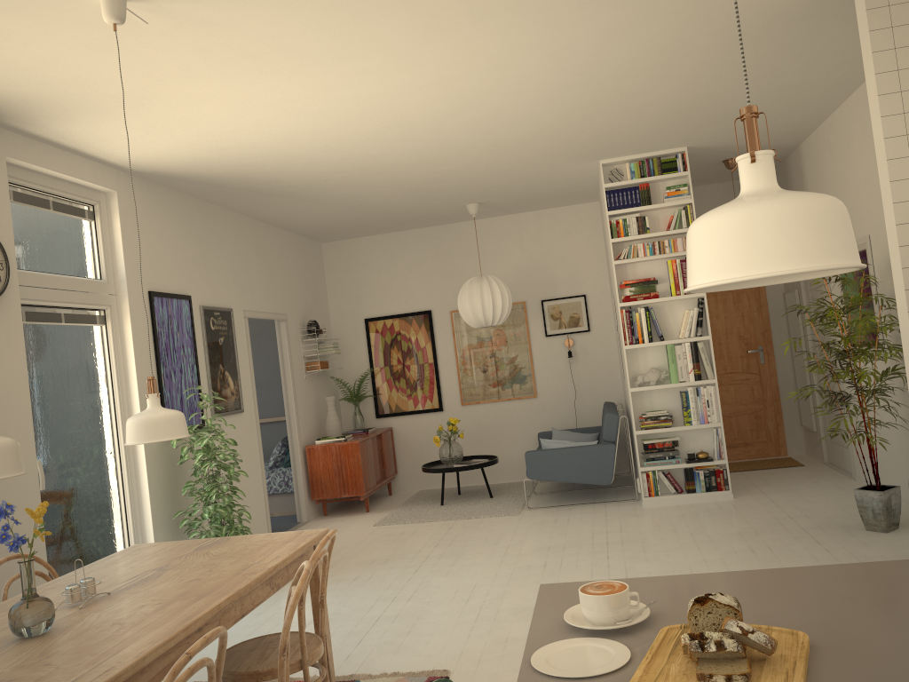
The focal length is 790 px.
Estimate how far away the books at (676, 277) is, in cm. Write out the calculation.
Endpoints: (673, 259), (678, 295)
Real span ≈ 30.2 cm
Span in the image = sqrt((678 - 673)^2 + (295 - 259)^2) = 36 px
Distance from the camera = focal length * real span / span in the image = 790 * 30.2 / 36 = 662.7 cm
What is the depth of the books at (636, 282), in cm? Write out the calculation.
Endpoints: (619, 285), (656, 279)
Real span ≈ 31.6 cm
Span in the image = sqrt((656 - 619)^2 + (285 - 279)^2) = 37 px
Distance from the camera = focal length * real span / span in the image = 790 * 31.6 / 37 = 674.7 cm
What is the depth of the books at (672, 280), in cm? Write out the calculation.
Endpoints: (669, 260), (673, 296)
Real span ≈ 30.6 cm
Span in the image = sqrt((673 - 669)^2 + (296 - 260)^2) = 36 px
Distance from the camera = focal length * real span / span in the image = 790 * 30.6 / 36 = 671.5 cm
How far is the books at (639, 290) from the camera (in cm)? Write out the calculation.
Endpoints: (623, 292), (656, 287)
Real span ≈ 28.5 cm
Span in the image = sqrt((656 - 623)^2 + (292 - 287)^2) = 33 px
Distance from the camera = focal length * real span / span in the image = 790 * 28.5 / 33 = 682.3 cm
